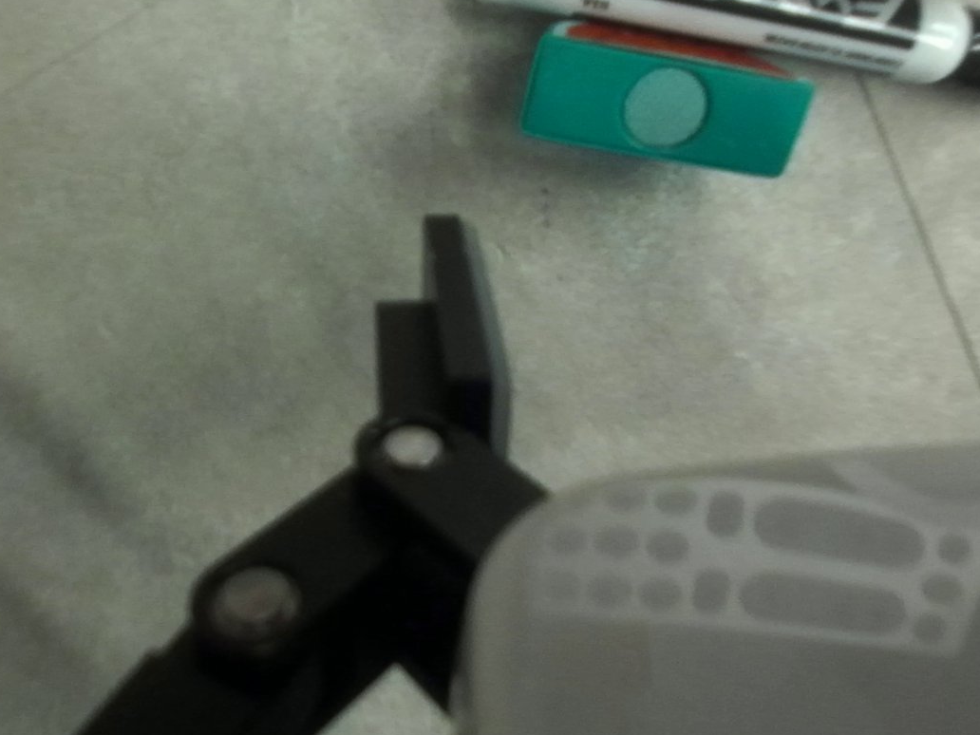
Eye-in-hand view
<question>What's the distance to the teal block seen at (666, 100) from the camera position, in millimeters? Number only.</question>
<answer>191</answer>
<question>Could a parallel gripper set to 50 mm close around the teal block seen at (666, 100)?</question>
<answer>Yes</answer>
